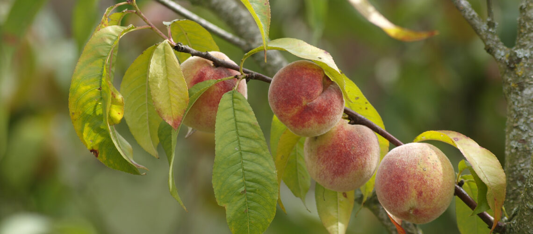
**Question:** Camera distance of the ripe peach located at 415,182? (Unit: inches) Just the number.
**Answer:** 22.4

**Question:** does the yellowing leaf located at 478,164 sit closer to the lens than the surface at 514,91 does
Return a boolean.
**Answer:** true

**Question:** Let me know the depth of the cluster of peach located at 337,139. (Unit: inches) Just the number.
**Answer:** 23.6

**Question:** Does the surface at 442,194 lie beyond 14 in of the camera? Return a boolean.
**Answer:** true

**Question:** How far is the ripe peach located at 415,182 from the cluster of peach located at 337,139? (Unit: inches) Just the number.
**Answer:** 2.9

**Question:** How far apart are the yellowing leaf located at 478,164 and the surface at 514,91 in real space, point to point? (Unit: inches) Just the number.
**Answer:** 4.7

